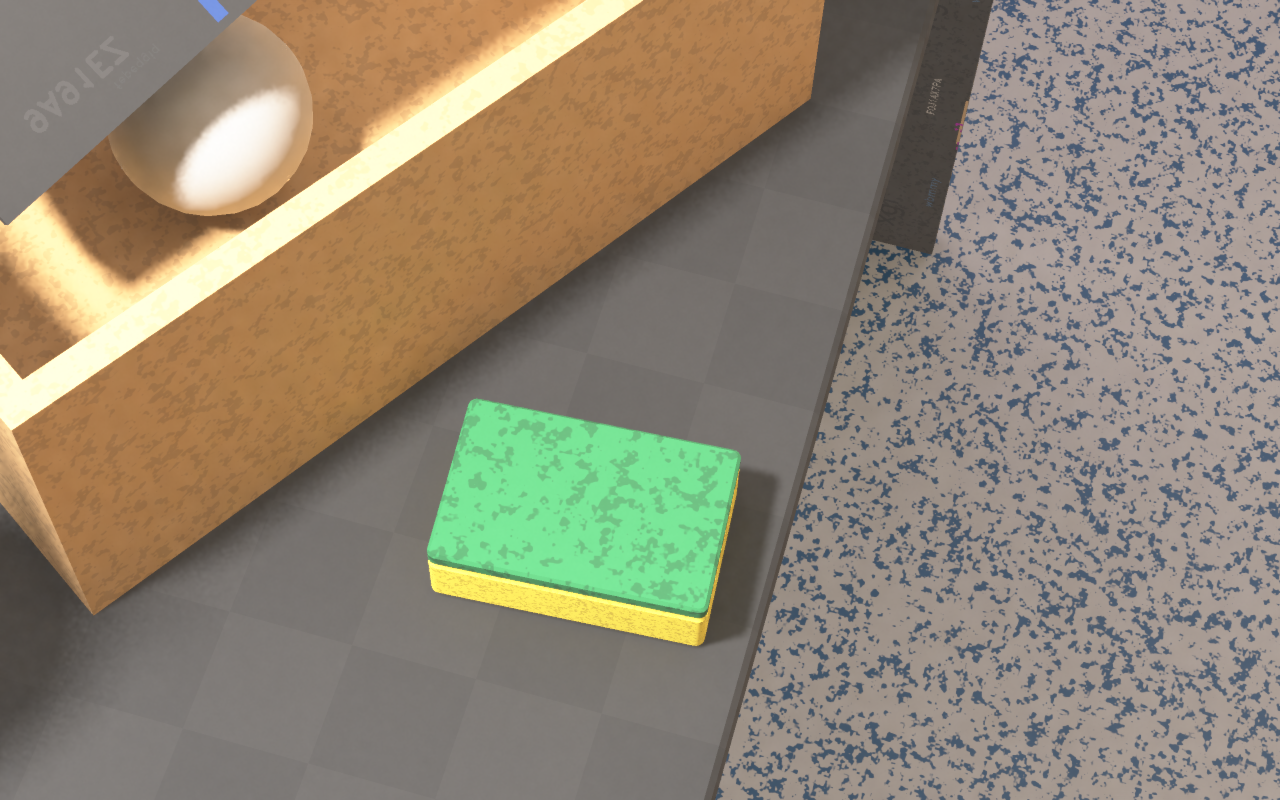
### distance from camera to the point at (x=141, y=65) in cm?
71 centimeters

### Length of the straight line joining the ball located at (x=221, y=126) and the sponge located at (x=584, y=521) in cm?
17 centimeters

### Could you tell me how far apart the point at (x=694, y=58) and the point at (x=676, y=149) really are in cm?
4 centimeters

